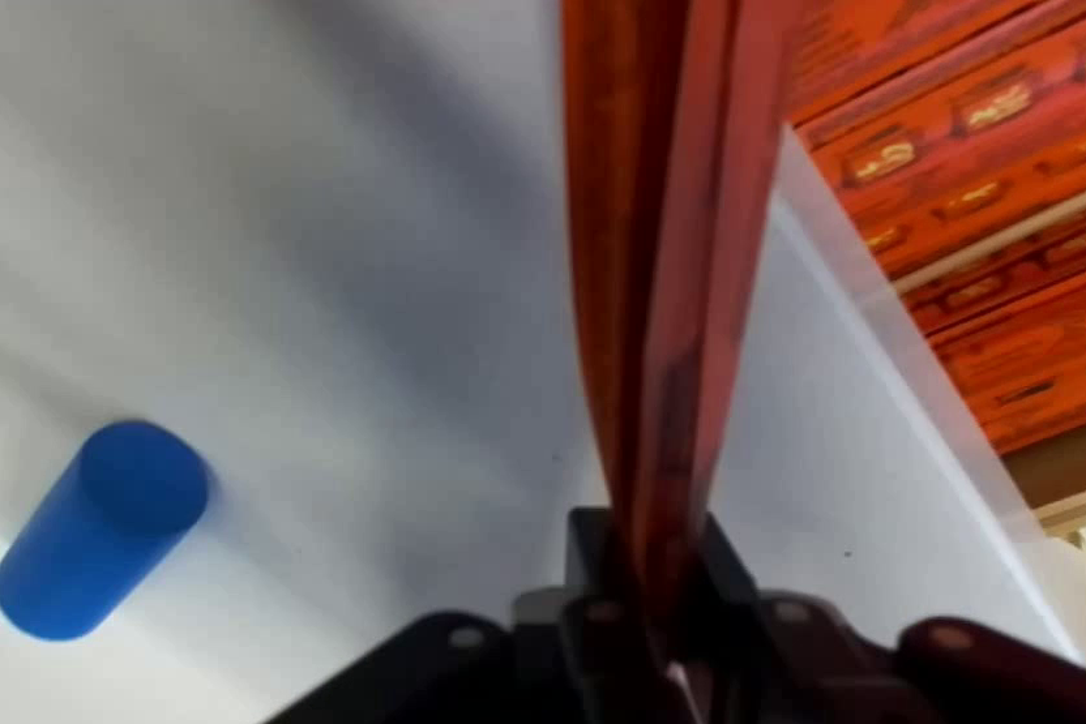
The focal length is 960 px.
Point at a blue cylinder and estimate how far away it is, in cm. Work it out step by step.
Position in the image: (124, 504)
Opposite edges: (48, 492), (147, 571)
Size in pixels = sqrt((147 - 48)^2 + (571 - 492)^2) = 127 px
Real size: about 2.7 cm
Distance from the camera = focal length * real size / size in pixels = 960 * 2.7 / 127 = 20.4 cm
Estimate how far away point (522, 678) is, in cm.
12.2
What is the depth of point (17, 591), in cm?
22.4
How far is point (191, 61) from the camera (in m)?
0.155
